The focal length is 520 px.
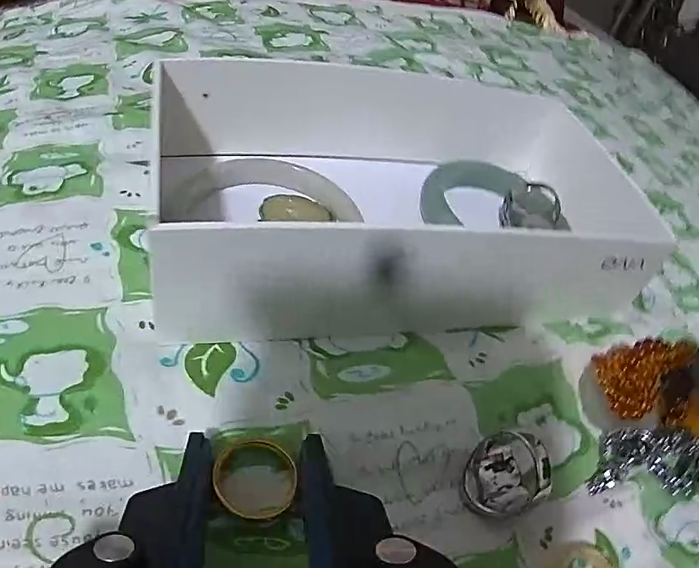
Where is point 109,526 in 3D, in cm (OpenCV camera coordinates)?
(-5.3, 5.6, 10.1)

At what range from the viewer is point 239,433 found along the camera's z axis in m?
0.127

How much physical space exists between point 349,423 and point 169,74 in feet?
0.449

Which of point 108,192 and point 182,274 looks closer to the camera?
point 182,274

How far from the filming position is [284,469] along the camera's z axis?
0.124 meters

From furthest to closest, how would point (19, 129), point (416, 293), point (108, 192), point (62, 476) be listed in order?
1. point (19, 129)
2. point (108, 192)
3. point (416, 293)
4. point (62, 476)

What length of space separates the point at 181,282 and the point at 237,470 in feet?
0.161

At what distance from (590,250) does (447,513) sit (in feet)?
0.308

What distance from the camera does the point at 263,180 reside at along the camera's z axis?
20.1 cm

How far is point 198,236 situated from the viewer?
116mm

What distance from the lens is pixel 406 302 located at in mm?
156

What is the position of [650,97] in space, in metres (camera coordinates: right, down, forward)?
(0.329, -0.199, 0.466)

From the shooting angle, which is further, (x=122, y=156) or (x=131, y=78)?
(x=131, y=78)

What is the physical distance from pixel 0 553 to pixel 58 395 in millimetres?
46

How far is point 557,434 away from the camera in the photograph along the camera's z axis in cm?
15.3

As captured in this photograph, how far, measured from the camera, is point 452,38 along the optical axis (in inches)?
15.54

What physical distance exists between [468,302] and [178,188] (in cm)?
11.3

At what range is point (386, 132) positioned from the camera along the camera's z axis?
21.9cm

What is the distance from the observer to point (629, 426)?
163 millimetres

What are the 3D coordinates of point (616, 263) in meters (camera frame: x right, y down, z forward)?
(0.097, -0.009, 0.170)

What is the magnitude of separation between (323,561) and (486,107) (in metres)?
0.200

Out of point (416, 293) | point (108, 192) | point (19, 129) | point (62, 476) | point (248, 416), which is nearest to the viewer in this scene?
point (62, 476)

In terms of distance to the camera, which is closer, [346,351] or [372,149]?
[346,351]
